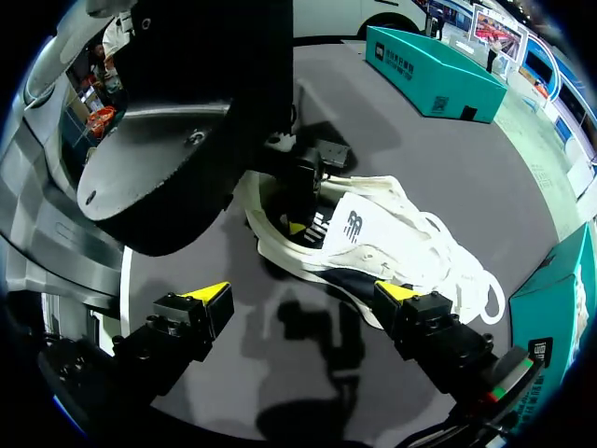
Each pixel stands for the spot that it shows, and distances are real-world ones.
Measure how far point 319,70 and point 417,219 are from each other. Tell me briefly.
=> The distance of point 319,70 from point 417,219 is about 51.5 centimeters.
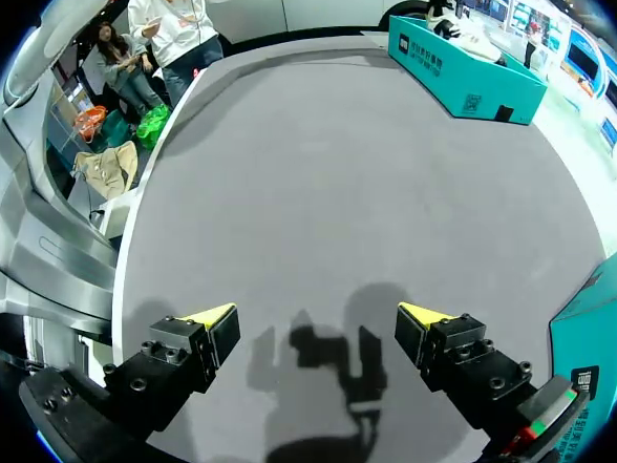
Measure how far point 400,362 and point 272,288 are from each other. Tell me briefly.
=> The distance of point 400,362 from point 272,288 is about 15.6 centimeters.
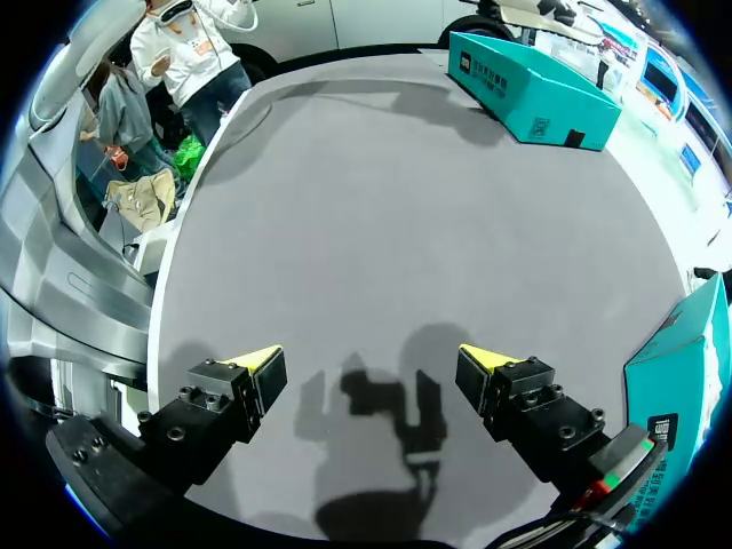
Measure how far point 275,458 and point 256,368 are from each other. Tell me briefly.
=> The distance of point 275,458 from point 256,368 is about 18.7 centimeters.
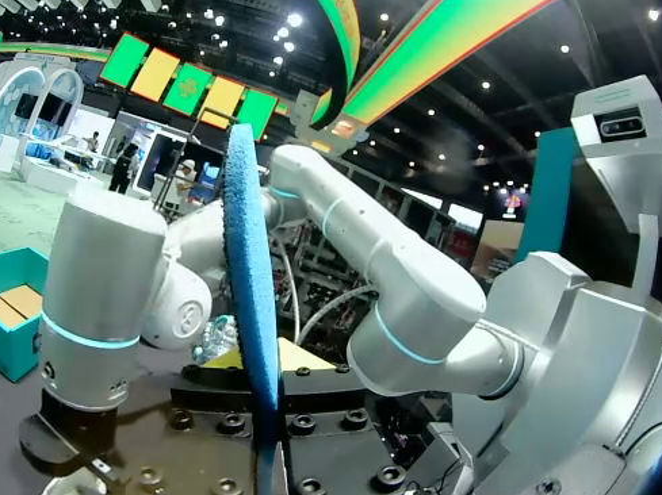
Measure how far point 448,54 and point 88,103 are from each other. Tell me briefly.
=> The distance of point 448,54 from point 88,103 is about 814.2 centimeters.
